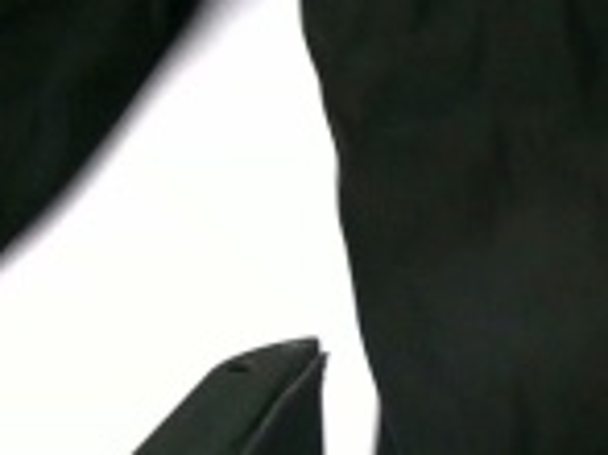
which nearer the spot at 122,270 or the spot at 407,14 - the spot at 407,14
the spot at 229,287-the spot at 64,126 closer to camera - the spot at 229,287
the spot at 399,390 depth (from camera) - 16 centimeters
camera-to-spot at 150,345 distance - 22 centimeters
